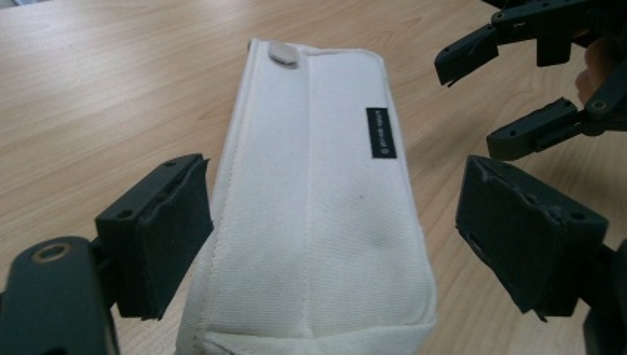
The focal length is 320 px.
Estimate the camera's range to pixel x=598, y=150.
288mm
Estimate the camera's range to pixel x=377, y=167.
158mm
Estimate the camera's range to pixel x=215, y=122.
232mm
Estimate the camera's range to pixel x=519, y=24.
198mm
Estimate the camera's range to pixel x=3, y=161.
186mm
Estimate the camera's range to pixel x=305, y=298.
126mm
